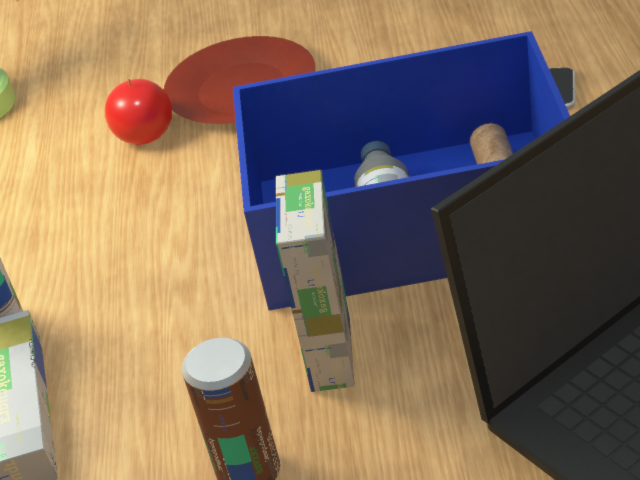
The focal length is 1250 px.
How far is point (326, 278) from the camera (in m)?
0.989
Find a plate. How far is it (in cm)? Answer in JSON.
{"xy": [227, 68], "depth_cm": 148.3}
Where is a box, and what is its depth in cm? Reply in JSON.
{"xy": [314, 280], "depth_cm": 99.0}
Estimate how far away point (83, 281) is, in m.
1.234
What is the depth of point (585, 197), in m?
0.987
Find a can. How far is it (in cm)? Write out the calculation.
Position in the image: (231, 410)
Endpoints: (198, 421), (263, 403)
Apparent span = √((263 - 198)² + (421 - 403)²) = 67 px
Real span ≈ 5.1 cm
Distance = focal length × real span / apparent span = 1250 × 5.1 / 67 = 95.1 cm
